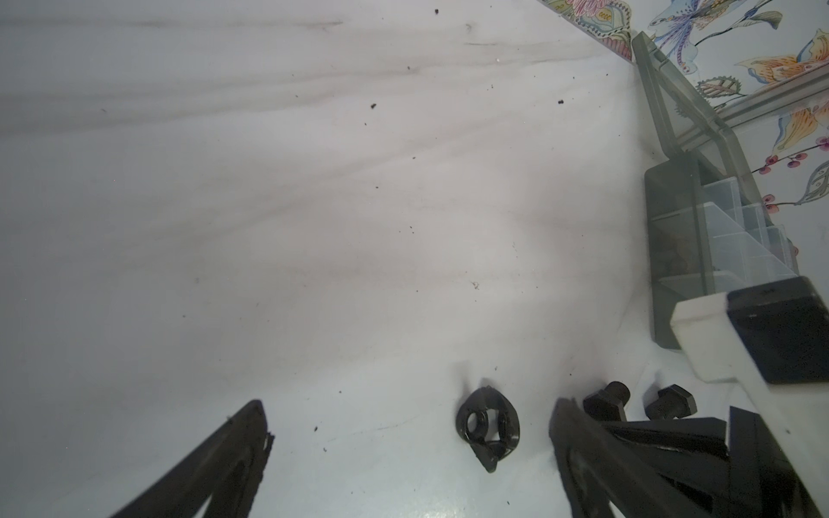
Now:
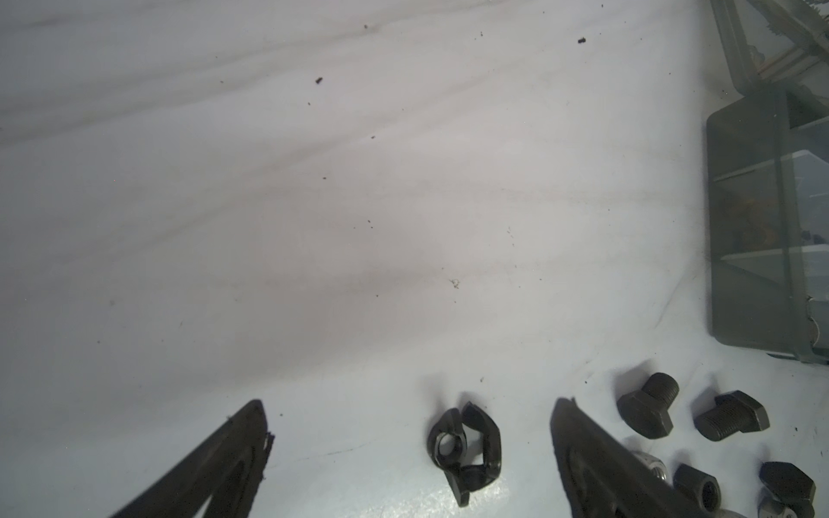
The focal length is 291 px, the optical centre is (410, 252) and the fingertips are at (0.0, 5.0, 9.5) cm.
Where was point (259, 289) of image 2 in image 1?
[321, 278]
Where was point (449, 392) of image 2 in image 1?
[472, 378]
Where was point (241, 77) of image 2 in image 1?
[312, 94]
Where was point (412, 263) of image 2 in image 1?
[443, 266]
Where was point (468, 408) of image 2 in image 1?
[489, 390]
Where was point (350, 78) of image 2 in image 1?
[397, 107]
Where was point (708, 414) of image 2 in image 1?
[654, 404]
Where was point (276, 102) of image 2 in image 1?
[339, 119]
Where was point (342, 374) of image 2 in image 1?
[389, 358]
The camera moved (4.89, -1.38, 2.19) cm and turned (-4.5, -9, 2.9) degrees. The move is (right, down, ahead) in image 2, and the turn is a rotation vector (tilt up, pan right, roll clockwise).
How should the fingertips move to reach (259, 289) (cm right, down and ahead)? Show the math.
In image 1: (321, 278)
Lens distortion: small
Corrected for the turn = (321, 278) rotated by (4.5, 9, -2.9) degrees = (370, 258)
Parallax in x = 370 - 259 = 111 px
Pixels from centre = 370 - 410 = -40 px
Depth = (focal length * move right - pixels from centre * move ahead) / parallax = (291 * 4.89 - (-40) * 2.19) / 111 = (1422.99 - (-87.6)) / 111 = 1510.59 / 111 = 13.6 cm
Right of the camera = (x - centre x) * depth / focal length = (259 - 410) * 13.6 / 291 = -7.1 cm
Down from the camera = (y - centre y) * depth / focal length = (289 - 252) * 13.6 / 291 = 1.7 cm
Offset = (right, down, depth) - fingertips = (-7.1, 1.7, 13.6) - (0.0, 5.0, 9.5) = (-7.1, -3.3, 4.1) cm
Is that point where the fingertips would close? no
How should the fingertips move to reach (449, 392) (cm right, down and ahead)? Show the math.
In image 1: (472, 378)
Lens distortion: small
Corrected for the turn = (472, 378) rotated by (4.5, 9, -2.9) degrees = (525, 353)
Parallax in x = 525 - 449 = 76 px
Pixels from centre = 525 - 410 = 115 px
Depth = (focal length * move right - pixels from centre * move ahead) / parallax = (291 * 4.89 - 115 * 2.19) / 76 = (1422.99 - 251.85) / 76 = 1171.14 / 76 = 15.4 cm
Right of the camera ~ 2.1 cm
Down from the camera ~ 7.0 cm
Offset = (right, down, depth) - fingertips = (2.1, 7.0, 15.4) - (0.0, 5.0, 9.5) = (2.1, 2.0, 5.9) cm
Is that point where the fingertips would close? no
